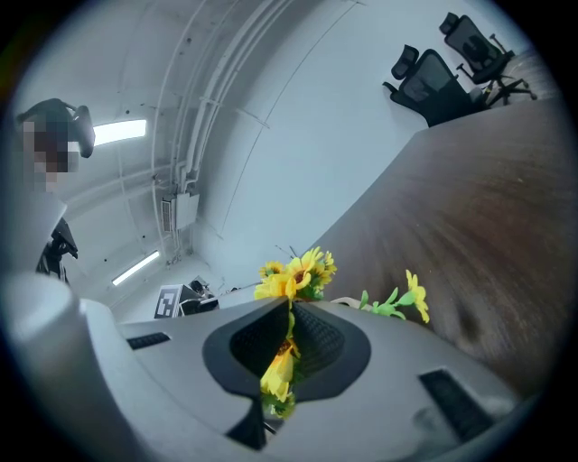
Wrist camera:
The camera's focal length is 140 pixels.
Query: how much deeper in the frame is the surface at (178, 133) than the surface at (331, 105)
Result: 0.25 m
Query: how much deeper in the frame is the surface at (208, 276) than the surface at (299, 198)
Result: 1.77 m
Query: how much deeper in the frame is the surface at (288, 229) than the surface at (274, 172)
Result: 0.34 m
Query: Where along the depth axis is the surface at (193, 140), counting from the camera?
Result: 1.40 m
Query: How far is it from the surface at (193, 140) over to the surface at (299, 198)?
Result: 1.66 m
Query: Estimate, in the real 3D scene, the distance from the surface at (274, 172) to the surface at (178, 133).
Result: 1.61 m
